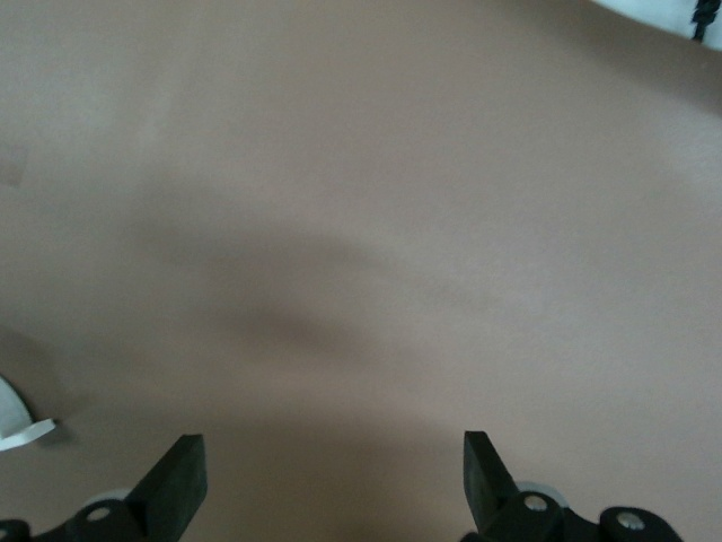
**The gripper needs to line up with the white curved clip at [18, 429]; what side-to-side move does that take?**
9 in to the left

**What forward advance puts the fingertips level with the white curved clip at [18, 429]?**
~6 in

